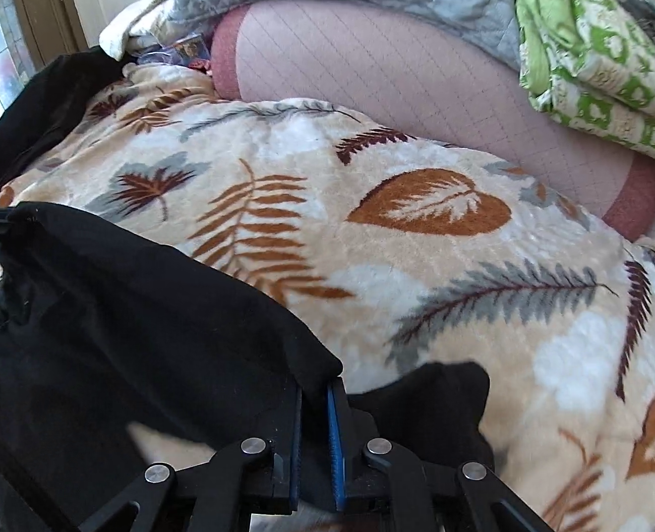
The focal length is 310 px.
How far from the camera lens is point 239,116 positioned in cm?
39.3

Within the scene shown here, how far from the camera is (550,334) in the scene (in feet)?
0.652

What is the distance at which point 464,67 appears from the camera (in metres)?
0.304

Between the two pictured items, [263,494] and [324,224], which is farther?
[324,224]

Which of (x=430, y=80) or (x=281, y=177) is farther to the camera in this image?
(x=430, y=80)

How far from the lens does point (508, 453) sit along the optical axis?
0.149 m

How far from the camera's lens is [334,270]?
0.777 ft

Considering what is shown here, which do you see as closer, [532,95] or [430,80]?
[532,95]

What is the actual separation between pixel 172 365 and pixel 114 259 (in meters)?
0.069

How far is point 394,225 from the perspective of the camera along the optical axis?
0.875 feet

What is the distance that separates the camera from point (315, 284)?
22.9 centimetres

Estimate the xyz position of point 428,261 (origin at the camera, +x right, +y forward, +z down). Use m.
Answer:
(0.083, 0.244, -0.005)

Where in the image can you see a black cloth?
(46, 103)

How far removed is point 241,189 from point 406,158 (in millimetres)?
186

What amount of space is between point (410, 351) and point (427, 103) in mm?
328

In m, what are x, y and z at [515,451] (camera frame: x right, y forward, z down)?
(0.126, 0.147, 0.114)

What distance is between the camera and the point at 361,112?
40.9cm

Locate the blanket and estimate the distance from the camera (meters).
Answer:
(440, 270), 0.240 meters

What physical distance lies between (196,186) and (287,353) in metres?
0.250
